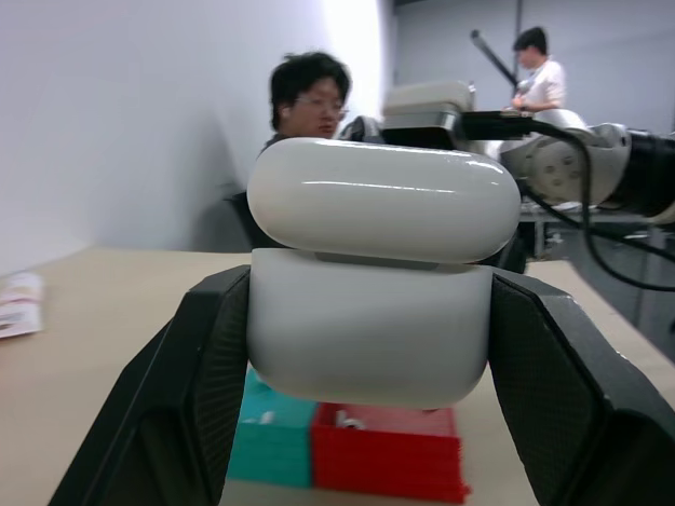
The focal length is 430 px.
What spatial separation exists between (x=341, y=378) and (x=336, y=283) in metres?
0.019

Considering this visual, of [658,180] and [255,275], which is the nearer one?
[255,275]

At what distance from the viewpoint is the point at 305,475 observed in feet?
0.716

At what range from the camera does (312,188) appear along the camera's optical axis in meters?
0.082

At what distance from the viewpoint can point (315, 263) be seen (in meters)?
0.087

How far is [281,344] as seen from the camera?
0.085m

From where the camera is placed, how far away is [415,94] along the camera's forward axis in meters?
0.214

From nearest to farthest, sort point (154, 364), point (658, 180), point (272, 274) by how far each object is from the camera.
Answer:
point (154, 364)
point (272, 274)
point (658, 180)

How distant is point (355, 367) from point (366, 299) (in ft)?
0.045

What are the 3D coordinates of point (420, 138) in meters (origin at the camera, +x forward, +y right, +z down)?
(0.192, 0.037, -0.052)

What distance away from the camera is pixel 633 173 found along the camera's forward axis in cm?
28.2

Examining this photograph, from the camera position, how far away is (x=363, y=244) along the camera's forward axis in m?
0.082

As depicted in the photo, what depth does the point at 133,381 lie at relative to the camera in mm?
63

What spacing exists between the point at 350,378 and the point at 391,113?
155 millimetres

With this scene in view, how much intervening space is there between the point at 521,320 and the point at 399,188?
34mm

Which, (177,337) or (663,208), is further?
(663,208)

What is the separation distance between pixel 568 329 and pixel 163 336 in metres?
0.066

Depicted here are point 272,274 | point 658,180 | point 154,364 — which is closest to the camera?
point 154,364

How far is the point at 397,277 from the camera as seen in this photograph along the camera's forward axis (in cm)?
8.5

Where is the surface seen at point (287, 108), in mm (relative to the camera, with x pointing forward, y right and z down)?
(1082, -128, -370)

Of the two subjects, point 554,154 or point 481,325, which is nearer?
point 481,325

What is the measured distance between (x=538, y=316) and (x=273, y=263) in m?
0.051

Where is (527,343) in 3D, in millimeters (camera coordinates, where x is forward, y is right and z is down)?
(76, 34, 16)
